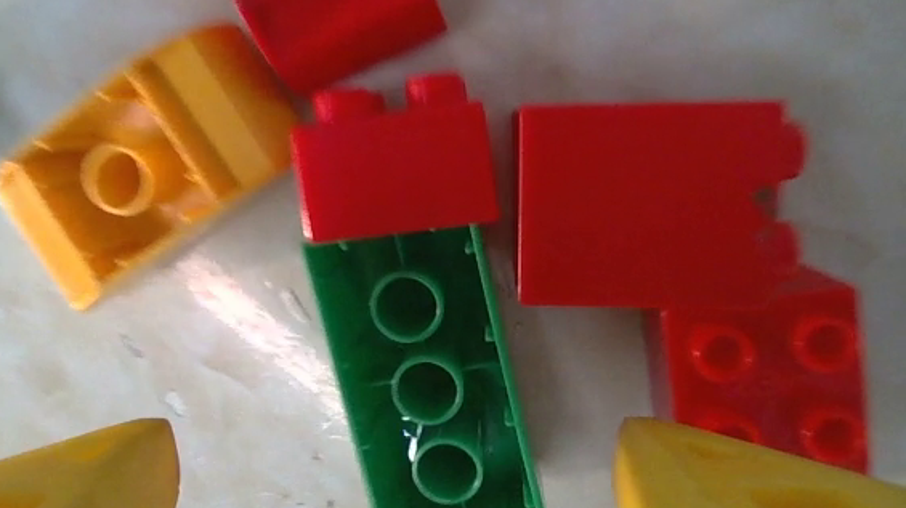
* **the upside-down green brick seen at x=430, y=388 offset from the fingertips along pointing direction (mm):** 24
* **the upside-down green brick seen at x=430, y=388 side-to-side offset from the fingertips (mm):** right 7
